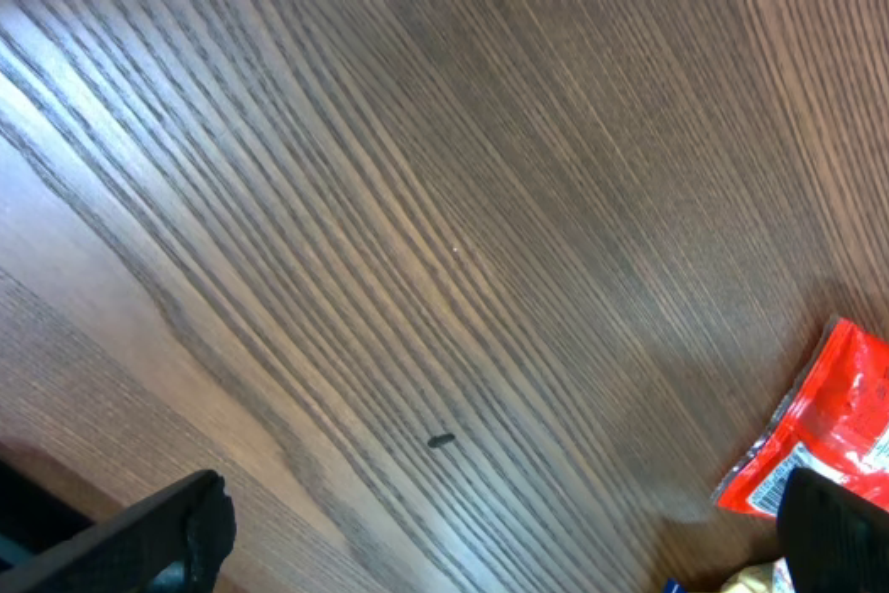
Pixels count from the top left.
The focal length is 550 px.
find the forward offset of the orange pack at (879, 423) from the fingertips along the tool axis 12.1 cm
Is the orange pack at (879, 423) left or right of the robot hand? Right
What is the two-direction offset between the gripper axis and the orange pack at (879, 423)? 16.4 cm to the right, then 7.9 cm down
